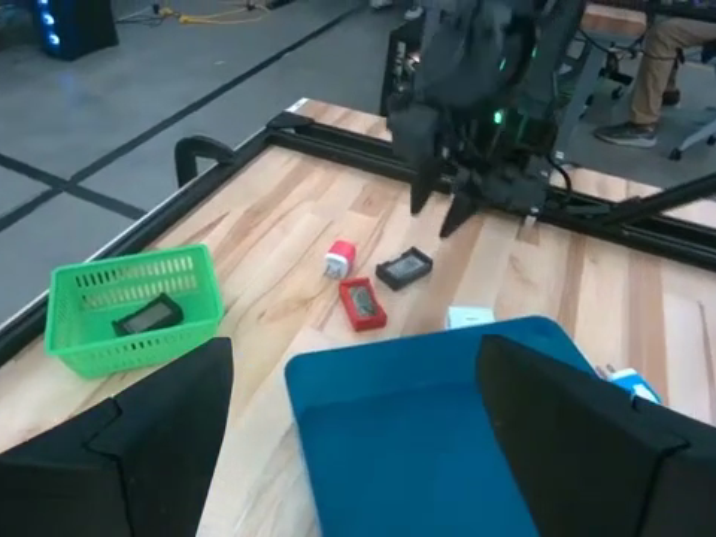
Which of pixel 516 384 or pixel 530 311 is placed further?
pixel 530 311

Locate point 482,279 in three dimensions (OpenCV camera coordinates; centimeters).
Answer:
(14.9, 1.4, 59.8)

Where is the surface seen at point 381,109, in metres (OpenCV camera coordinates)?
(0.128, -0.926, 2.844)

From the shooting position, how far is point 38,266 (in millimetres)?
1750

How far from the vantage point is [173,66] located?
3.326 meters

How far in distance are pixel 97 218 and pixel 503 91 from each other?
202.8 centimetres

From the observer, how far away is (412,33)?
8.500ft

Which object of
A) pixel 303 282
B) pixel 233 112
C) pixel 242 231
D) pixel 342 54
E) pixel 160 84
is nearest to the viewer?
pixel 303 282

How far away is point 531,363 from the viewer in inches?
3.53

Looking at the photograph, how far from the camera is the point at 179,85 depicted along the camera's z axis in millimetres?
3095

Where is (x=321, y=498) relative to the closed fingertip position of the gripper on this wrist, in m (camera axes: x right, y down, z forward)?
(-0.030, 0.162, 0.267)

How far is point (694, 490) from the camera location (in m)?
0.055

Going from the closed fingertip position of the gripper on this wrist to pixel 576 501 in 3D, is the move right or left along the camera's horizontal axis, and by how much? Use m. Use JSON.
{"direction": "right", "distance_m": 0.032}

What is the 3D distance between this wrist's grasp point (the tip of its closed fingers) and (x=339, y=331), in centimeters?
40.5

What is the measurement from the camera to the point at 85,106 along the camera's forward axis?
109.08 inches

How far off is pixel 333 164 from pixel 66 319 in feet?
1.509

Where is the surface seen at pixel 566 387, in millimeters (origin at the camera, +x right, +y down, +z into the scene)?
(33, 19, 79)

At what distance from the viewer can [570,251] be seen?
0.657 meters

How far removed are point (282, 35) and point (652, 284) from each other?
4066 millimetres

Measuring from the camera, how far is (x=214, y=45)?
3722 mm

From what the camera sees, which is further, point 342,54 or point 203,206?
point 342,54

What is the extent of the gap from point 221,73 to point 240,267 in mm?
3157

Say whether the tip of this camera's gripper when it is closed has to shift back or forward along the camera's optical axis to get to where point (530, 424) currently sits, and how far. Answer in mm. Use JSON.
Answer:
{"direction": "back", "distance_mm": 23}

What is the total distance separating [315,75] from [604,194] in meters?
2.984

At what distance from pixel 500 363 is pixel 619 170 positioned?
9.367 ft

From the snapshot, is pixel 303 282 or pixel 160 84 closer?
pixel 303 282

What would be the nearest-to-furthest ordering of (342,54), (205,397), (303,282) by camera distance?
1. (205,397)
2. (303,282)
3. (342,54)
